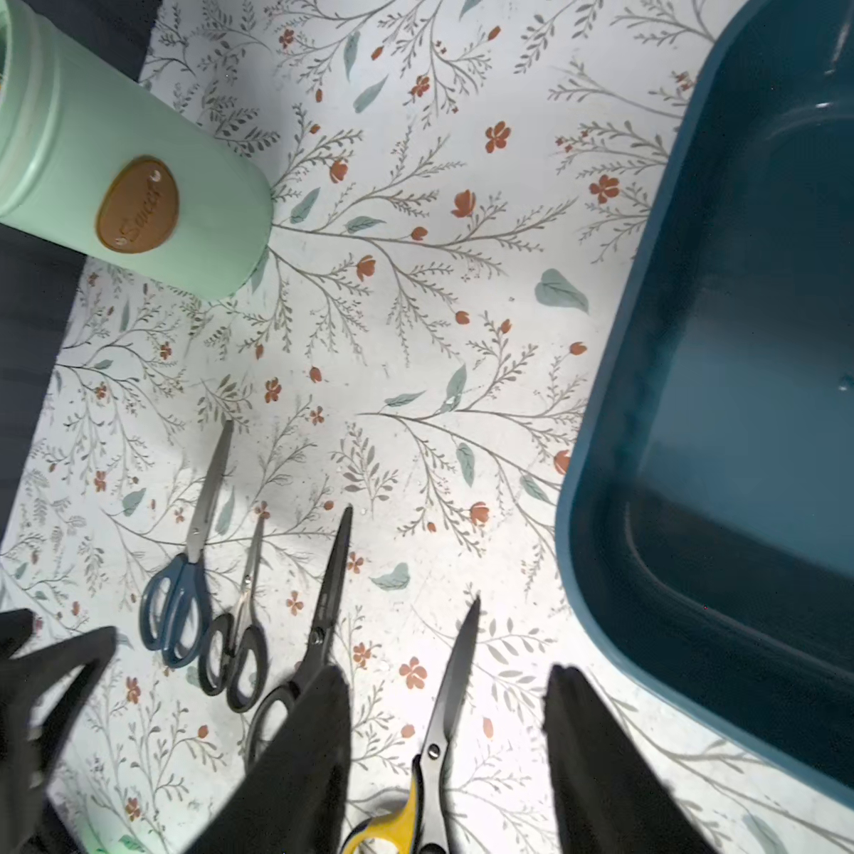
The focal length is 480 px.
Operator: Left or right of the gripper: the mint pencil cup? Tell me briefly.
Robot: Hmm, left.
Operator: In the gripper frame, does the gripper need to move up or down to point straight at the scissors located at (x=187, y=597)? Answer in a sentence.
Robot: It's down in the gripper's frame.
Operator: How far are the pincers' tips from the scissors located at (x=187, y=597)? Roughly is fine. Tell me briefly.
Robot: My estimate: 332 millimeters.
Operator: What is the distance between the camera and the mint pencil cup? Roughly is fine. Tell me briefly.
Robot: Approximately 246 millimeters.
